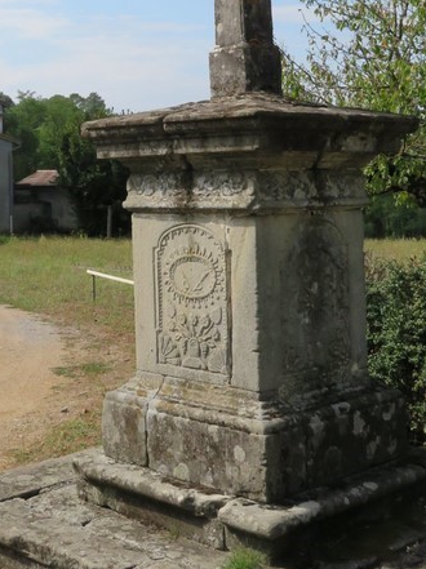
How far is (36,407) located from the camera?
848 cm

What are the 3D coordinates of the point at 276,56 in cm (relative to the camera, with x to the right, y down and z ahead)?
(32, -112, 426)

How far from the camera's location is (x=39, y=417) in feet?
26.4

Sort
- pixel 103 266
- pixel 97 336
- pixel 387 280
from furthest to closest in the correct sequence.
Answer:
pixel 103 266, pixel 97 336, pixel 387 280

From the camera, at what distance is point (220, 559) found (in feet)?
12.4

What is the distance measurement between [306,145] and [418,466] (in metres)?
1.69

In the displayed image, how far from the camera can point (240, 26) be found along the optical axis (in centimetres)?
407

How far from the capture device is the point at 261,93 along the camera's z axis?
4081 millimetres

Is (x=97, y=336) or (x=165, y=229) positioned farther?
(x=97, y=336)

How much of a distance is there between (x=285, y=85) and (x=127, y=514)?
205 inches

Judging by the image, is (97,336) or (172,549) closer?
(172,549)

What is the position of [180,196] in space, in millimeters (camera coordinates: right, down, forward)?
(-150, -400, 4021)

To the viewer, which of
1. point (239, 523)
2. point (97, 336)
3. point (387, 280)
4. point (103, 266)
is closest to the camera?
point (239, 523)

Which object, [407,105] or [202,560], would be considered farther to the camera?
[407,105]

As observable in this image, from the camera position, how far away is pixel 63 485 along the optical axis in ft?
15.4

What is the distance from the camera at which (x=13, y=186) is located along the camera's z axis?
123ft

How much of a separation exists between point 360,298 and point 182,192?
1036mm

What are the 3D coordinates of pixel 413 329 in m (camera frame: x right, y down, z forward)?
(1.35, 0.28, 6.29)

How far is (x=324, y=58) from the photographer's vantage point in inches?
342

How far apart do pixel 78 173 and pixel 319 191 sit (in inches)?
1218

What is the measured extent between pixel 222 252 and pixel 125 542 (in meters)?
1.30

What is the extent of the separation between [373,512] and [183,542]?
88cm

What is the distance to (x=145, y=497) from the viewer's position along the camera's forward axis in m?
4.12
